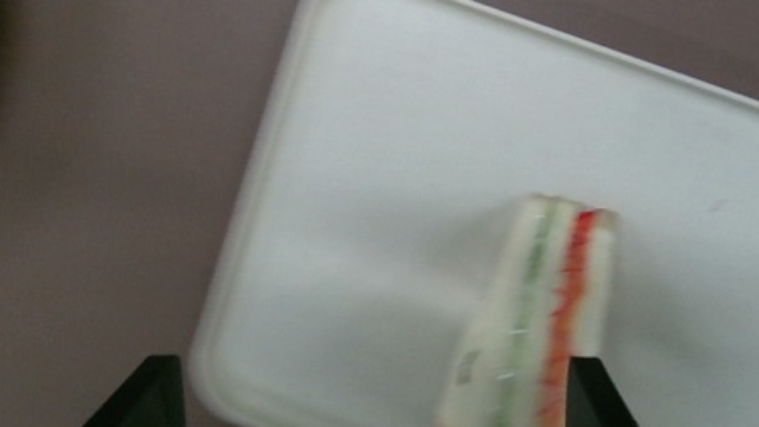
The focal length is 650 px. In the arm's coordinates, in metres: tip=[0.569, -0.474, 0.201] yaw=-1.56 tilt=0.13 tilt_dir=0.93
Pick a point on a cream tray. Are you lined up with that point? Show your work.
Cream tray: at (392, 249)
Spot straight below the gripper: (441, 222)
Gap right in the picture ≈ -0.027 m
Gap up in the picture ≈ -0.016 m
Picture right, in the arm's axes = (cos(yaw), sin(yaw)) = (cos(-1.56), sin(-1.56)) = (0.011, -1.000)
Picture up, in the arm's axes = (-sin(yaw), cos(yaw)) = (1.000, 0.011)
Move = gap right × picture right + gap up × picture up = -0.027 × (0.011, -1.000) + (-0.016) × (1.000, 0.011) = (-0.016, 0.027) m
Target = tip + move = (0.569, -0.474) + (-0.016, 0.027) = (0.553, -0.447) m
Distance to move = √((-0.016)² + 0.027²) = 0.031 m
Lined up (within 0.02 m)? 0.031 ≥ 0.02, so no
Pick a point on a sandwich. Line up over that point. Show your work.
Sandwich: at (534, 358)
Spot straight below the gripper: (441, 222)
Gap right in the picture ≈ 0.047 m
Gap up in the picture ≈ -0.059 m
Picture right, in the arm's axes = (cos(yaw), sin(yaw)) = (cos(-1.56), sin(-1.56)) = (0.011, -1.000)
Picture up, in the arm's axes = (-sin(yaw), cos(yaw)) = (1.000, 0.011)
Move = gap right × picture right + gap up × picture up = 0.047 × (0.011, -1.000) + (-0.059) × (1.000, 0.011) = (-0.058, -0.048) m
Target = tip + move = (0.569, -0.474) + (-0.058, -0.048) = (0.511, -0.522) m
Distance to move = √((-0.058)² + (-0.048)²) = 0.075 m
Lined up to begin with (within 0.02 m)? 0.075 ≥ 0.02, so no
